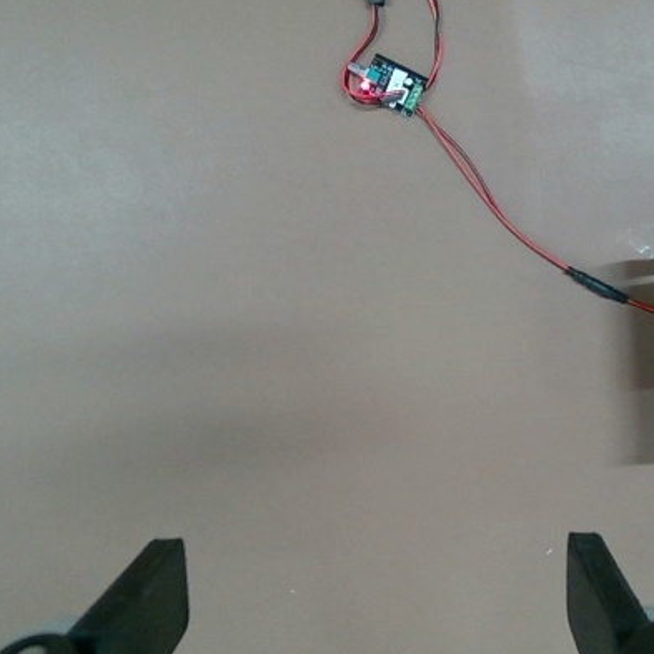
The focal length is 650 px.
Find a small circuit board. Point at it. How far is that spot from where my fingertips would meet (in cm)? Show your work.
Where the fingertips would meet: at (380, 550), depth ≈ 16.4 cm
Small circuit board: at (400, 87), depth ≈ 53.4 cm
Forward = object depth − fingertip depth = 53.4 − 16.4 = 37.0 cm
Right of the fingertips ≈ -0.7 cm
Down from the fingertips ≈ -24.4 cm
Total distance = √(forward² + right² + down²) = √(37.0² + (-0.7)² + (-24.4)²) = 44.3 cm
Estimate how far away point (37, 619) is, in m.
0.630
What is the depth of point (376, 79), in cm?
53.3
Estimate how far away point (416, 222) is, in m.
0.562
